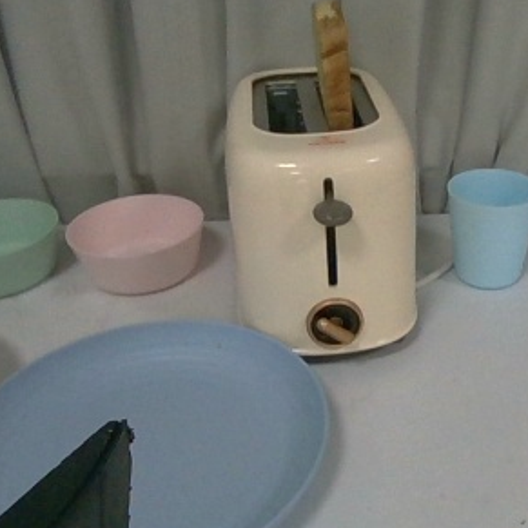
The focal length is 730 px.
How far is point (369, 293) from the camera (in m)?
0.500
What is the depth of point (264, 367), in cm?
50.3
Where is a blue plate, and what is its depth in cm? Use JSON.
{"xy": [225, 412], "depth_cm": 47.9}
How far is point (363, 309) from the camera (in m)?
0.504
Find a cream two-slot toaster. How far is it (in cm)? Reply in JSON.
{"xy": [323, 204], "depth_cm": 45.3}
